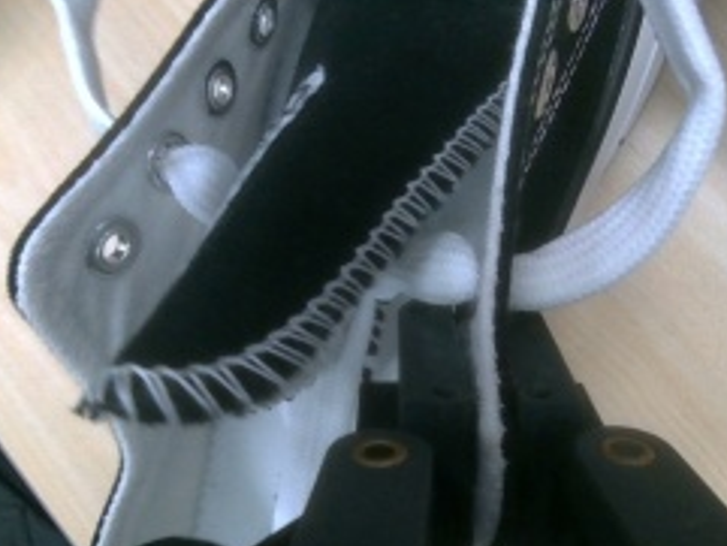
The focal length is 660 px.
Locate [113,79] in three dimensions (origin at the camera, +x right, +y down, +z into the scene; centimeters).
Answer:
(-7.2, -5.6, 19.6)

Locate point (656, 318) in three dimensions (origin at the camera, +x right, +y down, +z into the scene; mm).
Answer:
(70, 11, 152)

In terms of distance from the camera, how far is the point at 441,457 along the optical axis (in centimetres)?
7.7

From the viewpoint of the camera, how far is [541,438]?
0.075 metres

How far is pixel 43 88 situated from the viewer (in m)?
0.204

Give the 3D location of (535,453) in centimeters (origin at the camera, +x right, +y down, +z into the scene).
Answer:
(2.0, 2.1, 7.5)

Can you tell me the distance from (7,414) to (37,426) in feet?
0.039

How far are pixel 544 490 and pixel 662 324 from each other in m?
0.093

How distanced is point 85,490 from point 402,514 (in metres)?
0.176

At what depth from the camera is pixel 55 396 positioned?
207 mm

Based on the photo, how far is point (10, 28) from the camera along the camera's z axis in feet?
0.678

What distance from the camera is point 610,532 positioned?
0.059 meters

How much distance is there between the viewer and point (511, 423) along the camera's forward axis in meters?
0.078

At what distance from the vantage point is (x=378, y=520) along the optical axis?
2.36 inches

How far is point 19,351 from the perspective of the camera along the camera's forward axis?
0.211m
